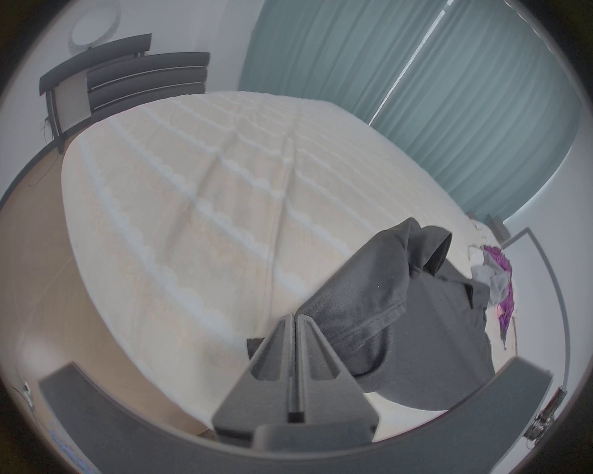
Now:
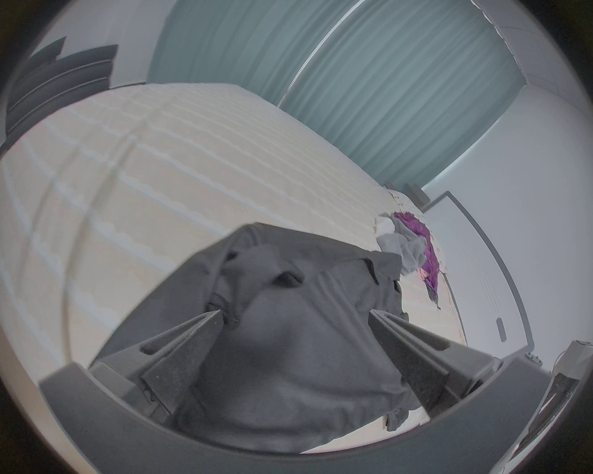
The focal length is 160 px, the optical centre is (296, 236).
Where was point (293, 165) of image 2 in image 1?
[408, 189]
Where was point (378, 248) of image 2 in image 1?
[472, 277]
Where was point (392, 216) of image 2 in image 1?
[482, 248]
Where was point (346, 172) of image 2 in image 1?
[440, 199]
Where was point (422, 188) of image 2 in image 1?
[504, 221]
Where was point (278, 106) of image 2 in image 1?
[369, 124]
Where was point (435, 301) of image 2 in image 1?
[504, 341]
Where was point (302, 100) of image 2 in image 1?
[392, 121]
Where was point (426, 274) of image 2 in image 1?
[502, 312]
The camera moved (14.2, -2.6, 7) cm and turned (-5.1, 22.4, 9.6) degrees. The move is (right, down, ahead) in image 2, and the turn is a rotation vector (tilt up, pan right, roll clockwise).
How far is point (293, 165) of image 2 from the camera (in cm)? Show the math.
Match in image 1: (408, 189)
Lens distortion: too large to triangulate
Depth by eye ≈ 44.5 cm
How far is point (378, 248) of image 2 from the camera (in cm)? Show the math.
Match in image 1: (472, 277)
Lens distortion: too large to triangulate
Depth by eye ≈ 45.1 cm
